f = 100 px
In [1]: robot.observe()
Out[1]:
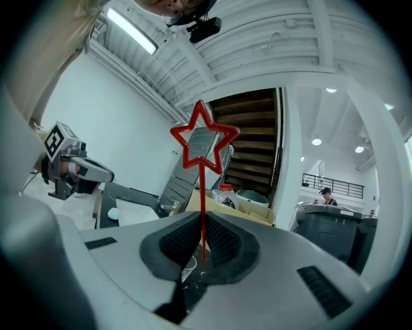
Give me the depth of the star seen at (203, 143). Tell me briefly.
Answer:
It's about 1.29 m away.
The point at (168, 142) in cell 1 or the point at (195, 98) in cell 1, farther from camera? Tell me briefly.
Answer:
It would be the point at (168, 142) in cell 1.
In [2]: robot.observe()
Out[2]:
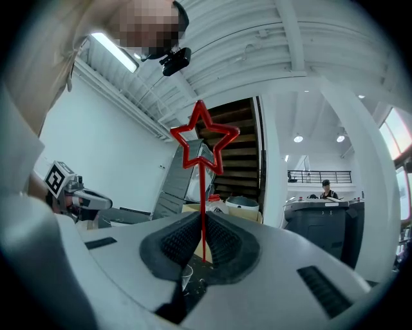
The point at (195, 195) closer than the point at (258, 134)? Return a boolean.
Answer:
true
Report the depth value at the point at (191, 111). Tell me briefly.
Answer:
1.77 m, roughly.
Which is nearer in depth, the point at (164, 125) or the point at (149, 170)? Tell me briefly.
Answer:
Pretty sure it's the point at (164, 125).
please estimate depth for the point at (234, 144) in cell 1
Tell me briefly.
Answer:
It's roughly 2.12 m from the lens.
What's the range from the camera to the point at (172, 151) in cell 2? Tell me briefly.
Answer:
3.41 m from the camera.
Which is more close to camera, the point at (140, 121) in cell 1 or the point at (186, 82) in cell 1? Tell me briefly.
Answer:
Going with the point at (186, 82) in cell 1.
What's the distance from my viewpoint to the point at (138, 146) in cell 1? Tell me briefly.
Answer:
Roughly 2.33 m from the viewpoint.
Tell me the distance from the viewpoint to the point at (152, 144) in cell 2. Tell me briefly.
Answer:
I'd estimate 2.81 m.
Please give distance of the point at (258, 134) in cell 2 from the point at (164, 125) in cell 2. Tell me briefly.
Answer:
About 2.19 m.
